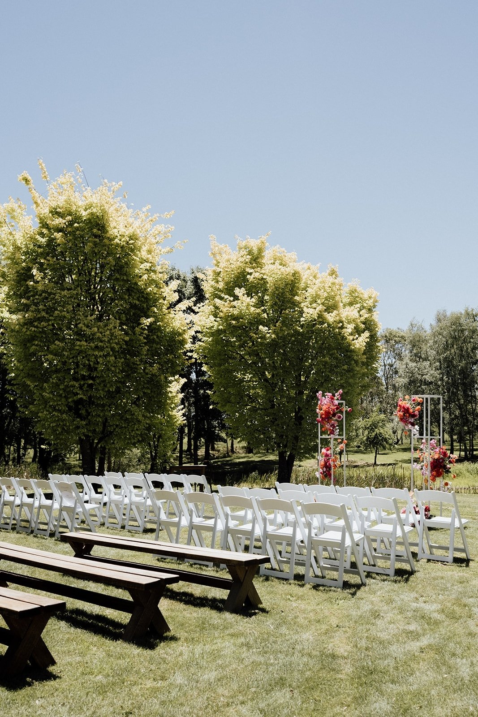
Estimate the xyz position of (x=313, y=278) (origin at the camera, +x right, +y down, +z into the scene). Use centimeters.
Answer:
(326, -350, 2394)

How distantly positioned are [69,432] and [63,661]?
14803 millimetres

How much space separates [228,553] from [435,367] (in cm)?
3804

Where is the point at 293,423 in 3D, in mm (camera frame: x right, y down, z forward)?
(2190, 2616, 22094)

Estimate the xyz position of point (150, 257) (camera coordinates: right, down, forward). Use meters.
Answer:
(-3.23, -3.68, 19.92)

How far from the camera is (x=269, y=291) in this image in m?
22.7

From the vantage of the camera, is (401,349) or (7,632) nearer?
(7,632)

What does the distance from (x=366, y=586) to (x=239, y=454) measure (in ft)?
124

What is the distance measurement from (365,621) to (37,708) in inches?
119

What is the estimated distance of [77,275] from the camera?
1861 centimetres

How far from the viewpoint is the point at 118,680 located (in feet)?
12.8

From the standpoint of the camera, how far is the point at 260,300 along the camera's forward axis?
23.5 meters

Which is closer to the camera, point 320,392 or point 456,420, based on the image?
point 320,392

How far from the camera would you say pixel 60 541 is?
8.88 m

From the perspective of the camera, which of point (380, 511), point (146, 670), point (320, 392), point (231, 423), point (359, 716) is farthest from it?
point (231, 423)

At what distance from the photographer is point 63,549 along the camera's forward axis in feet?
27.2

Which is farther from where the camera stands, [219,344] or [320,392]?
[219,344]

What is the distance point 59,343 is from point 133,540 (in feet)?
40.8

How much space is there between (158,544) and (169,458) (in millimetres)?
23799

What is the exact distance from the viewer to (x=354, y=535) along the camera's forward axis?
22.7 ft

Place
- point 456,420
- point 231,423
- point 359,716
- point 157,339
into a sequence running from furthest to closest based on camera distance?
point 456,420, point 231,423, point 157,339, point 359,716

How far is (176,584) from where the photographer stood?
658 centimetres

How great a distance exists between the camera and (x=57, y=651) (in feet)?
14.4
